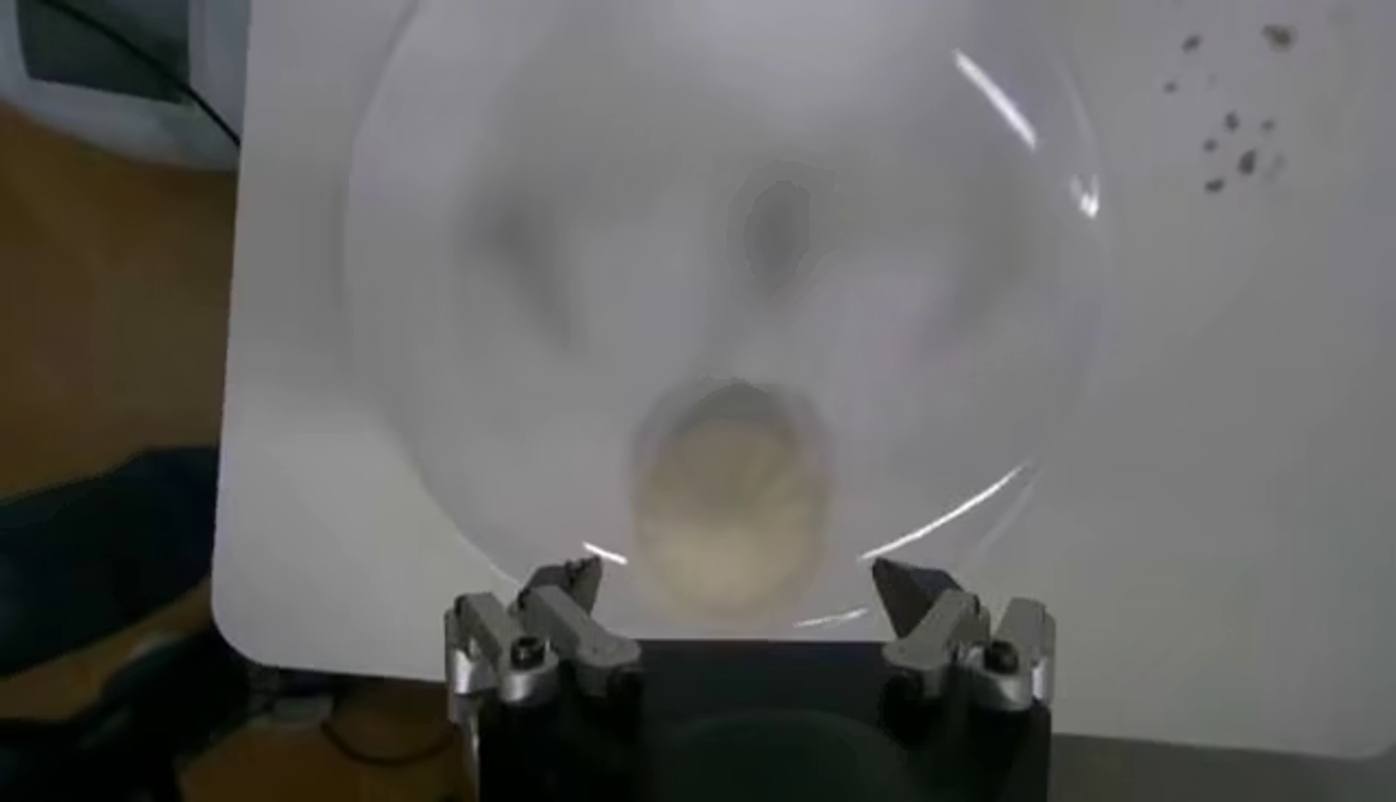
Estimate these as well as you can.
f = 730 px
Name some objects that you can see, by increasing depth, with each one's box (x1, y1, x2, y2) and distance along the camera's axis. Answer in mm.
- white plate: [345, 0, 1106, 639], 309 mm
- beige round food: [637, 418, 825, 617], 327 mm

